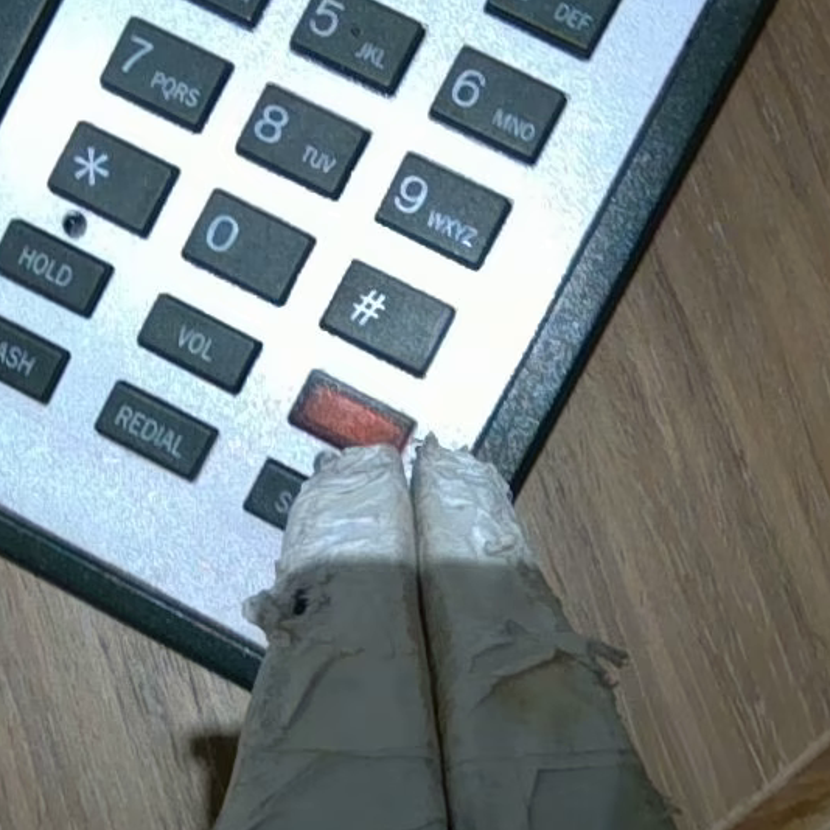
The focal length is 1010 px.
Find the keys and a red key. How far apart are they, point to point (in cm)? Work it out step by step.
Keys: pixel (254, 240), depth ≈ 12.9 cm
Red key: pixel (347, 411), depth ≈ 13.0 cm
Offset in the image plane ≈ 2.5 cm
Depth offset = 13.0 - 12.9 = 0.1 cm
Straight-line distance = sqrt(offset in the image plane^2 + depth offset^2) = sqrt(2.5^2 + 0.1^2) = 2.5 cm
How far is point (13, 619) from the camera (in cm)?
15.8
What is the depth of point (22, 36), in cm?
13.1
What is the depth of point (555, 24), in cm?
12.6
